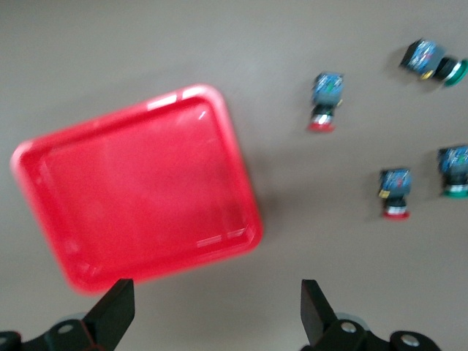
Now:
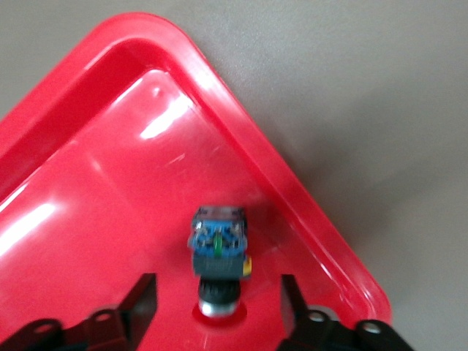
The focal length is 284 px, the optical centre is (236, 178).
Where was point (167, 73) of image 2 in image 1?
[209, 108]
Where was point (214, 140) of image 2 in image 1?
[217, 141]
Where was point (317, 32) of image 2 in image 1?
[272, 116]
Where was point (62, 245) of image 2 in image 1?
[131, 162]
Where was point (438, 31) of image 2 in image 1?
[316, 133]
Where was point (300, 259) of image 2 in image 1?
[234, 206]
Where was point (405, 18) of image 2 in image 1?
[306, 124]
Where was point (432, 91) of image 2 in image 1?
[308, 155]
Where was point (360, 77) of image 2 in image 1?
[283, 139]
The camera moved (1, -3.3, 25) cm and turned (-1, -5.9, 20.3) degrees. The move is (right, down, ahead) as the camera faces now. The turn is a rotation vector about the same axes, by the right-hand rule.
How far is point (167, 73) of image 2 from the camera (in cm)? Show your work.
In image 1: (209, 108)
Lens distortion: small
With the camera's turn undone = (209, 108) rotated by (1, 5.9, -20.3) degrees = (214, 112)
Parallax in x = 214 − 167 = 47 px
Pixels from centre = 214 − 236 = -22 px
Depth = (focal length × move right − pixels from centre × move ahead) ÷ parallax = (284 × 1 − (-22) × 25) ÷ 47 = (284 − (-550)) ÷ 47 = 834 ÷ 47 = 17.7 cm
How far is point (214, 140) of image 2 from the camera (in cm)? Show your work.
In image 1: (217, 141)
Lens distortion: small
With the camera's turn undone = (217, 141) rotated by (1, 5.9, -20.3) degrees = (233, 140)
Parallax in x = 233 − 214 = 19 px
Pixels from centre = 233 − 236 = -3 px
Depth = (focal length × move right − pixels from centre × move ahead) ÷ parallax = (284 × 1 − (-3) × 25) ÷ 19 = (284 − (-75)) ÷ 19 = 359 ÷ 19 = 18.9 cm
